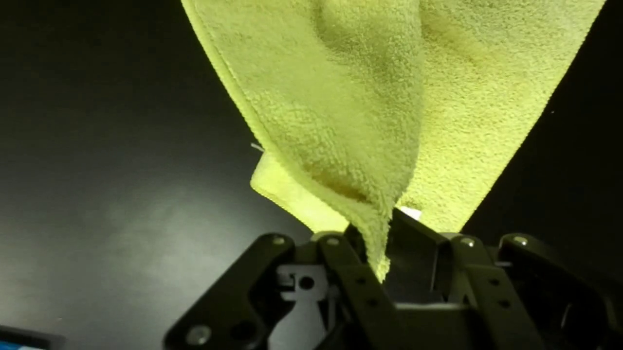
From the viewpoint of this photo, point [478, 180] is 28 centimetres away.
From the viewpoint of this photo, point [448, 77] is 26 centimetres away.
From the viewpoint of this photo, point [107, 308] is 31 centimetres away.
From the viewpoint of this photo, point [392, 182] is 15 centimetres away.
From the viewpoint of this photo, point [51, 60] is 25 centimetres away.
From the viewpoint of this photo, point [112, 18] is 24 centimetres away.
